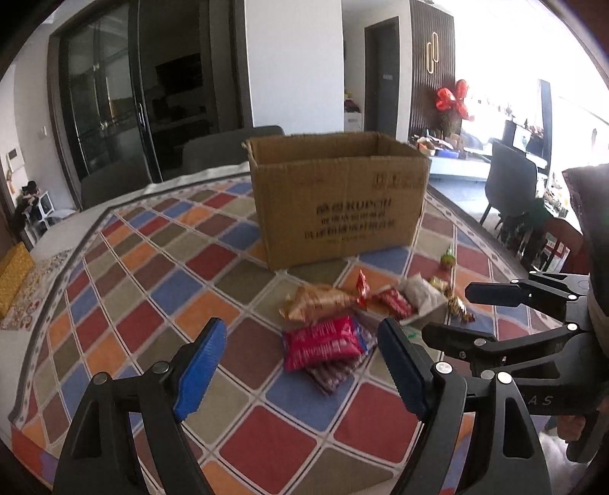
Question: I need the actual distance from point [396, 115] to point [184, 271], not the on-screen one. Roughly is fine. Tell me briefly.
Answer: It's about 118 in.

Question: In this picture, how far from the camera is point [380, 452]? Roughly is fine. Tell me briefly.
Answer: Looks like 6 in.

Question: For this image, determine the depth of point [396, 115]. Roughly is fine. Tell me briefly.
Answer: 91 in, roughly.

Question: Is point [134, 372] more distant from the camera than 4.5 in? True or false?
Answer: true

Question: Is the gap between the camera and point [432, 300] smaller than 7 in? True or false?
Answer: false

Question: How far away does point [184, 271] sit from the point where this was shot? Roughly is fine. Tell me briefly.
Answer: I'd estimate 13 in.

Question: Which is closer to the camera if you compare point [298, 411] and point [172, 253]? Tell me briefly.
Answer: Point [298, 411] is the nearer one.

